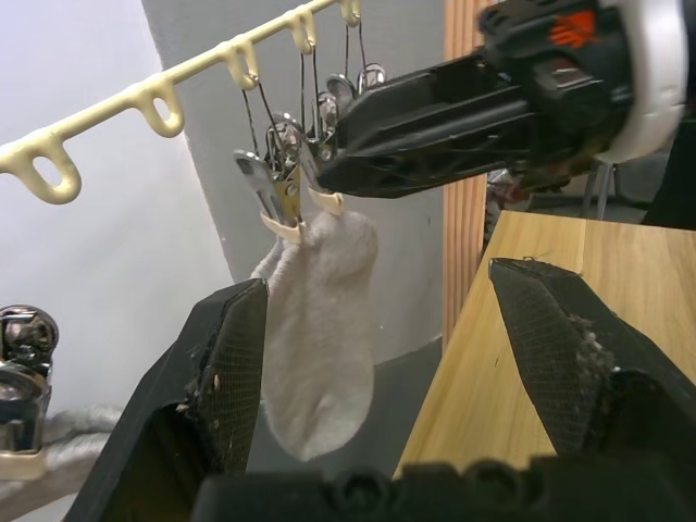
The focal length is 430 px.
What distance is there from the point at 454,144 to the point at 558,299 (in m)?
0.07

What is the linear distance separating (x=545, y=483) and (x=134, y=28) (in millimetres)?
880

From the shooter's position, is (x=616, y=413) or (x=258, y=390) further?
(x=258, y=390)

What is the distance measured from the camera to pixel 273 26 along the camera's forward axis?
14.4 centimetres

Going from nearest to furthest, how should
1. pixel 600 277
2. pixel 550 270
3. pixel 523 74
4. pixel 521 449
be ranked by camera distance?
1. pixel 550 270
2. pixel 523 74
3. pixel 521 449
4. pixel 600 277

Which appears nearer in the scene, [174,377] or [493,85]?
[174,377]

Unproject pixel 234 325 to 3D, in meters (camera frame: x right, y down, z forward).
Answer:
(-0.022, 0.013, 0.081)

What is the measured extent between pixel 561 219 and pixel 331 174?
43.7 cm

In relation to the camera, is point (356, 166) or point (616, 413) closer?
point (616, 413)

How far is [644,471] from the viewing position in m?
0.05

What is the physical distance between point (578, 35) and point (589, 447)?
0.11 meters

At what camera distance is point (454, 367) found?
13.12 inches

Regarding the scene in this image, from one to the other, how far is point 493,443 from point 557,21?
0.828 ft

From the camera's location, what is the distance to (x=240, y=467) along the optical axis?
77 millimetres

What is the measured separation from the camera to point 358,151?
0.13m

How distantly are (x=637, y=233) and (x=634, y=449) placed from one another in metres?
0.48

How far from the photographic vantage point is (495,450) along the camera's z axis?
0.914 ft

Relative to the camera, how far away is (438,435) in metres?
0.29

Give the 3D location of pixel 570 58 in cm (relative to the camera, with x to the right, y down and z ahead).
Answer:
(6.3, -5.7, 12.0)

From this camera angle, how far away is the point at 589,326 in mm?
70

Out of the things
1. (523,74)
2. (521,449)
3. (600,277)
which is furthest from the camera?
(600,277)

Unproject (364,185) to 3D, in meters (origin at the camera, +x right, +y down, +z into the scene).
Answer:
(0.005, -0.024, 0.140)

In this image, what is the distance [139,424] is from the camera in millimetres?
60
